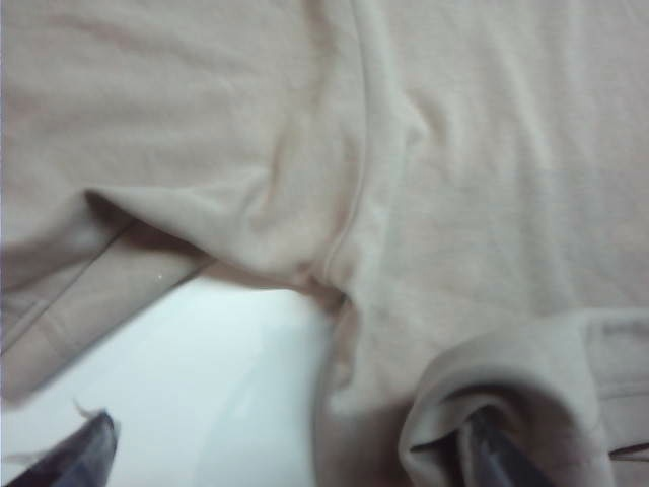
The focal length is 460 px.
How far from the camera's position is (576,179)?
220mm

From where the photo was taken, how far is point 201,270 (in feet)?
0.567

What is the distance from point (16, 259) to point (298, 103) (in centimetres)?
11.6

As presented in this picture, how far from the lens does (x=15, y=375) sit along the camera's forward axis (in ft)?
0.497

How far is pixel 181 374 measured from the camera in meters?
0.163

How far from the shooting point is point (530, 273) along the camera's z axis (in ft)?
0.669

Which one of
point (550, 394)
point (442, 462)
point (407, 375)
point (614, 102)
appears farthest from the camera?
point (614, 102)

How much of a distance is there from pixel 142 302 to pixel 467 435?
0.119 m

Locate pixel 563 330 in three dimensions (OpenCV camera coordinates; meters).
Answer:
(0.068, 0.025, 0.136)

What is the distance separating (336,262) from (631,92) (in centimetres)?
19.1

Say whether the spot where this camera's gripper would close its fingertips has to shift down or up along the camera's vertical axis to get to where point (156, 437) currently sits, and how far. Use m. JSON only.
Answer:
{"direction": "down", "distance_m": 0.028}

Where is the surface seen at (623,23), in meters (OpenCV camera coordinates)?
(0.157, -0.120, 0.250)

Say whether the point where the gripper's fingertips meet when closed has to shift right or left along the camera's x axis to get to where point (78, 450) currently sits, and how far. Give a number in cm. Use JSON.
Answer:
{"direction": "left", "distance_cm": 3.5}

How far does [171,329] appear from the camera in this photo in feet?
0.544

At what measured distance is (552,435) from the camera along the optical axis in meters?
0.104

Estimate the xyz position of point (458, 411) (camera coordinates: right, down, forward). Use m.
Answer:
(0.032, 0.043, 0.118)

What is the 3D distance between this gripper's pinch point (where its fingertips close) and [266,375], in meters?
0.077

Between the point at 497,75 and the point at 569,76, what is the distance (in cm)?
4.1

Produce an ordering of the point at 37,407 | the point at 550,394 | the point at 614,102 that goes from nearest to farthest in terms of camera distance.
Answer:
the point at 550,394 → the point at 37,407 → the point at 614,102

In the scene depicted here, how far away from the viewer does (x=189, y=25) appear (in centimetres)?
19.3

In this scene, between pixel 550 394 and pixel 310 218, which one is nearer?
pixel 550 394

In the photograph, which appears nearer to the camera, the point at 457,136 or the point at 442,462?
the point at 442,462

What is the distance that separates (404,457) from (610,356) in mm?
95

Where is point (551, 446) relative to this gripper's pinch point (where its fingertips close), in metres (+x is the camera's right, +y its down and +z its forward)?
(0.059, 0.008, 0.010)

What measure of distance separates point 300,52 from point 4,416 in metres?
0.174

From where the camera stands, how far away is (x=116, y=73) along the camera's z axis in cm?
18.1

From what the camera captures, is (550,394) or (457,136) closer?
(550,394)
